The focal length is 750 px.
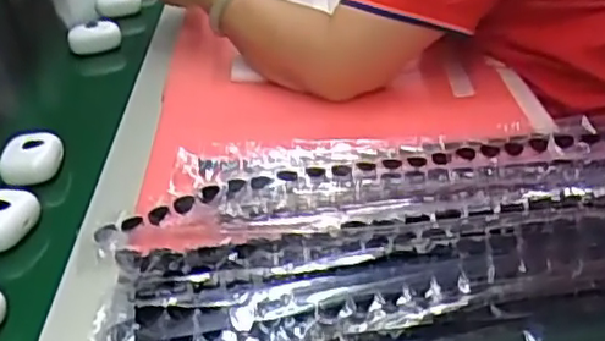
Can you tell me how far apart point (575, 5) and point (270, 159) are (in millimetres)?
335

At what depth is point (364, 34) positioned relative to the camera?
2.221 feet

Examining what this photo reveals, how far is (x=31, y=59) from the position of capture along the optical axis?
4.789 ft

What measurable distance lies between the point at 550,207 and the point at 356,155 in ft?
0.626

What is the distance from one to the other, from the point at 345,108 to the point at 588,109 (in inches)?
10.27

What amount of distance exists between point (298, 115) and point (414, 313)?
0.296 m

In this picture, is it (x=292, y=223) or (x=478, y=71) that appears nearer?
(x=292, y=223)

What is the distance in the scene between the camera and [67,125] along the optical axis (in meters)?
1.517

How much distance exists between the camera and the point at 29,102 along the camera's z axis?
1.476 m

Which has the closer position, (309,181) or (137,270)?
(137,270)

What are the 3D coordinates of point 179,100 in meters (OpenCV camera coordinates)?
(-0.117, -0.067, 0.727)

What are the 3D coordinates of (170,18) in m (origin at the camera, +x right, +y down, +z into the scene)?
(-0.155, -0.179, 0.897)

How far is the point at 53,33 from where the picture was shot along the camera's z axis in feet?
4.759

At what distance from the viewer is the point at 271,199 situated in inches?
21.51

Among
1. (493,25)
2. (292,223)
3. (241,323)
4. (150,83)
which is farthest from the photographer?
(150,83)

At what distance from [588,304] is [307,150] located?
0.258 meters

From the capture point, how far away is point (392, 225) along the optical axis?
0.453 m

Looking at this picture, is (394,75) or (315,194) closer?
(315,194)

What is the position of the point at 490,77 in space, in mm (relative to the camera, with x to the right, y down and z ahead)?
(182, -90, 712)

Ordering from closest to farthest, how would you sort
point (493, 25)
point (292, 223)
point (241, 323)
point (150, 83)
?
point (241, 323), point (292, 223), point (493, 25), point (150, 83)

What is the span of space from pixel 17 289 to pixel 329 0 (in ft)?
1.633

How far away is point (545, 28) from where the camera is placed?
70.3 cm

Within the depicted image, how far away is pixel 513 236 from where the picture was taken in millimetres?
447
